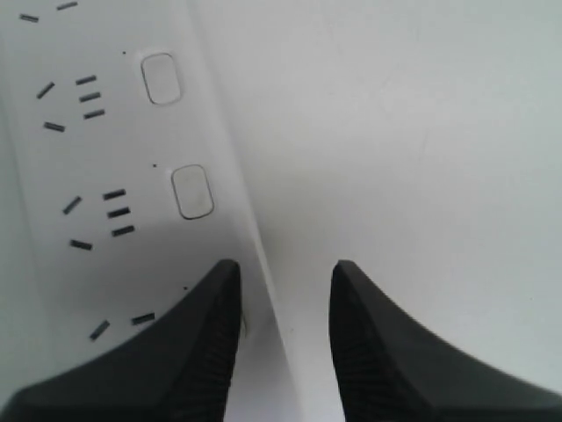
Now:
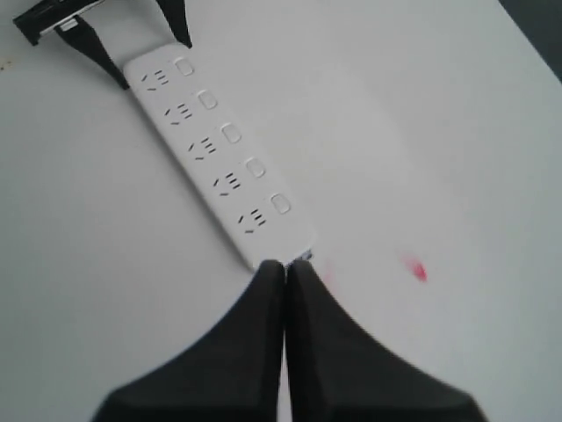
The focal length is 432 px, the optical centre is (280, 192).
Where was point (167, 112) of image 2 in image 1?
out of view
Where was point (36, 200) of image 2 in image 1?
out of view
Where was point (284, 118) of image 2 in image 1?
[346, 77]
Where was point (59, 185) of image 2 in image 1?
out of view
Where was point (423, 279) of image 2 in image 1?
out of view
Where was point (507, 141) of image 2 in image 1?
out of view
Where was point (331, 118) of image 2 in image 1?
[471, 105]
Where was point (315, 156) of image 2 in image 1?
[394, 197]
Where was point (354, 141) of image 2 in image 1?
[514, 186]
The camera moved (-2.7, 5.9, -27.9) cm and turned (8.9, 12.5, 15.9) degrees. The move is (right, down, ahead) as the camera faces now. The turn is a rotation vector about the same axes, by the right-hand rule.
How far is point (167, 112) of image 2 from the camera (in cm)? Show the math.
In image 1: out of view, so can't triangulate
Estimated depth ≈ 41.5 cm
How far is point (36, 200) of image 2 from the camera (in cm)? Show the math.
In image 1: out of view, so can't triangulate
Estimated depth ≈ 40.1 cm
